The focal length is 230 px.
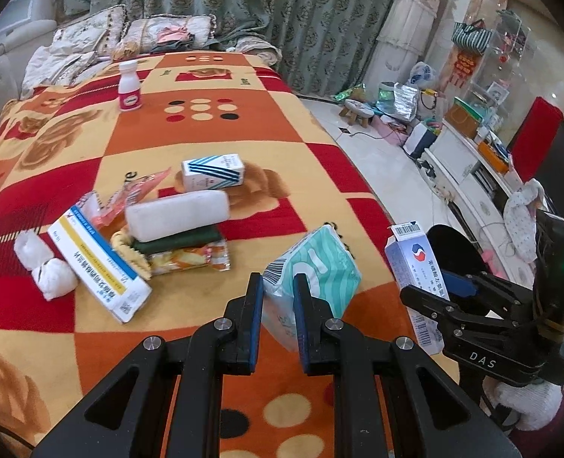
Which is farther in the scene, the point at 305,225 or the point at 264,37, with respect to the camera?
the point at 264,37

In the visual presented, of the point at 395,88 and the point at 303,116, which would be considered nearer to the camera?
the point at 303,116

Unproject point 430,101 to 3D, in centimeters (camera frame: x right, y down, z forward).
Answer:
(100.1, -84.8, 114.9)

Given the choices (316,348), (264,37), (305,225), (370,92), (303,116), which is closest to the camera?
(316,348)

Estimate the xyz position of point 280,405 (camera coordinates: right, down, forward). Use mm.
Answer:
(0, 117, 121)

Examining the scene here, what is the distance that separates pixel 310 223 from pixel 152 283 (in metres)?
0.151

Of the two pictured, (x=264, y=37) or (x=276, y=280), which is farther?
(x=264, y=37)

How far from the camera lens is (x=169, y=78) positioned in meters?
0.399

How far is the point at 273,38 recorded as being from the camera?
3.745 ft

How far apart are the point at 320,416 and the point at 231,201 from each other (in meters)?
0.199

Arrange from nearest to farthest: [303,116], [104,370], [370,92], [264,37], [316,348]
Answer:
[316,348] → [104,370] → [303,116] → [264,37] → [370,92]

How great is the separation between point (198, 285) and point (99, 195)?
14.9 cm

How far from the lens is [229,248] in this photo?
187 millimetres

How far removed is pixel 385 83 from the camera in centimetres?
134.5

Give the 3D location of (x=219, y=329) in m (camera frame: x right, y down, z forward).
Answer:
(-0.021, 0.035, 0.073)

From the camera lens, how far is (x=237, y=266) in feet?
0.586

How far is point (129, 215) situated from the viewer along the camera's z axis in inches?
5.36

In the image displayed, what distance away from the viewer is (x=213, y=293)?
161 mm

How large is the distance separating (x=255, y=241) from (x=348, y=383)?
155 mm

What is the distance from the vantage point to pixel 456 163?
104.3cm

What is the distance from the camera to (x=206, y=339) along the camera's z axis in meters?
0.067

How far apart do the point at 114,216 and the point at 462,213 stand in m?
1.498

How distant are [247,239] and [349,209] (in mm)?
121
